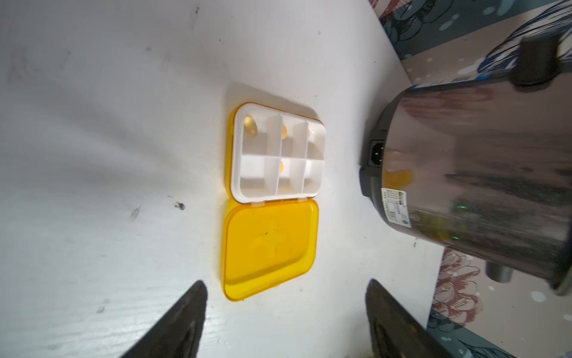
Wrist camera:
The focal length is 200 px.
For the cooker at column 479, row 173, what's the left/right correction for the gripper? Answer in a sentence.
The lateral offset of the cooker at column 479, row 173 from the gripper fingertips is 16.1 cm to the right.
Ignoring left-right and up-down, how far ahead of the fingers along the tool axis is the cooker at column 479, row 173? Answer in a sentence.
Looking down the gripper's axis, the fingertips are behind the cooker at column 479, row 173 by 8.6 cm.
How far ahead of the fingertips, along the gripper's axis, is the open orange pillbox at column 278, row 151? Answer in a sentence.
Ignoring sideways offset, the open orange pillbox at column 278, row 151 is ahead of the fingertips along the gripper's pointing direction by 8.2 cm.
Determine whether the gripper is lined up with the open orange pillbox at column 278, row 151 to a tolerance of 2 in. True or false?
true
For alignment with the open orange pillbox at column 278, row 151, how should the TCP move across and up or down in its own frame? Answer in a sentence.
The in-plane displacement from the gripper axis to the open orange pillbox at column 278, row 151 amounts to 0.4 cm to the left and 3.4 cm up.
